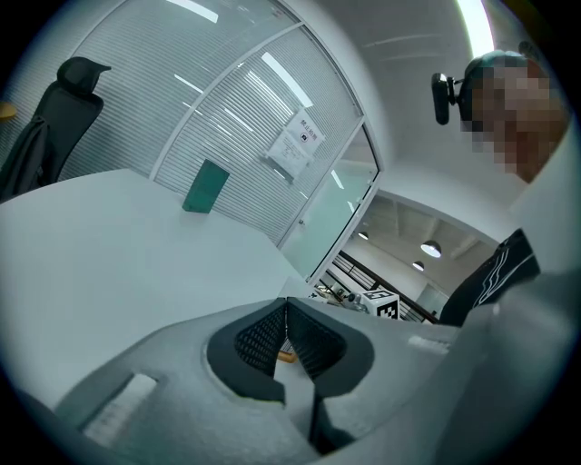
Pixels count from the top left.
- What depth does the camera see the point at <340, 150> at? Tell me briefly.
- About 1.22 m from the camera.
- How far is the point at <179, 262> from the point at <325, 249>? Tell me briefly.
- 1.94 m or so.
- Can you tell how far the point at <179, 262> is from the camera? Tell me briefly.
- The point at <179, 262> sits about 0.29 m away.
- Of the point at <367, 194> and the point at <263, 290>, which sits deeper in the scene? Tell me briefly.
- The point at <367, 194> is the farther one.
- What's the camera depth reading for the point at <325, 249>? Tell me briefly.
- I'd estimate 2.04 m.
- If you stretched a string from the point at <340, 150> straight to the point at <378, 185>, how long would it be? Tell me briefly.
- approx 1.09 m
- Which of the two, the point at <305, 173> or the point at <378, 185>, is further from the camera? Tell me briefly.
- I think the point at <378, 185>.
